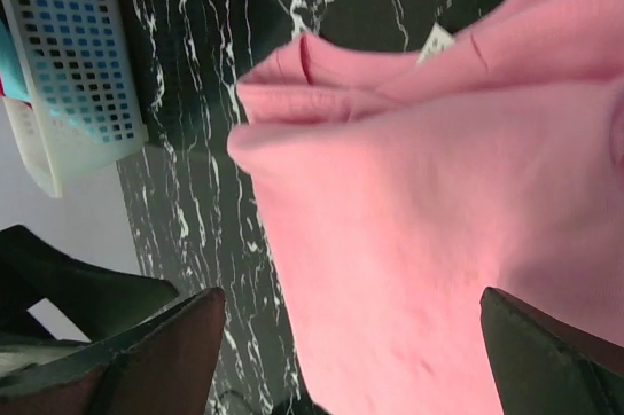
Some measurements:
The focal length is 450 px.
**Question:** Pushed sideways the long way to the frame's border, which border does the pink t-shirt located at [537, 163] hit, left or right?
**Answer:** left

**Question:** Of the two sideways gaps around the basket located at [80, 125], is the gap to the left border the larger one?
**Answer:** no

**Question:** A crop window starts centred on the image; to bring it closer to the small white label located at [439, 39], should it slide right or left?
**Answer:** right

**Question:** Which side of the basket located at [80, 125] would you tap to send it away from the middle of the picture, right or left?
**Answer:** right

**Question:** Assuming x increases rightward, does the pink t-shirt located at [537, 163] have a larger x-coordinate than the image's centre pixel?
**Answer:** yes

